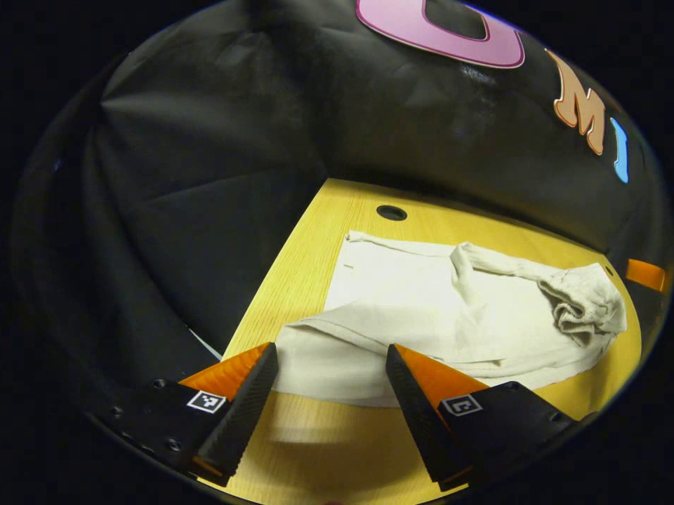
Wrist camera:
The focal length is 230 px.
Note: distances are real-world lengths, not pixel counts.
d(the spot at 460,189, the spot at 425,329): 0.333 meters
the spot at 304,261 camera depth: 0.278 meters
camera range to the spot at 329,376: 0.154 meters
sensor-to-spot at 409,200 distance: 0.425 meters
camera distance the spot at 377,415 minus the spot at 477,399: 0.069 meters
